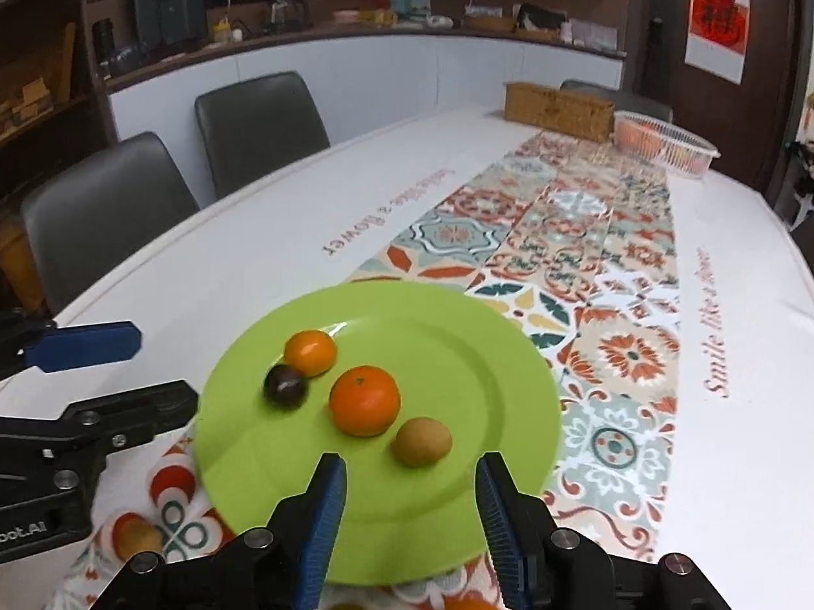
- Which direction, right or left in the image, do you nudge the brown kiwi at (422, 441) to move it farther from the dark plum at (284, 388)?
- Right.
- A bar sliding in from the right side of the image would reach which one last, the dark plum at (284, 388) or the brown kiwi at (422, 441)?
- The dark plum.
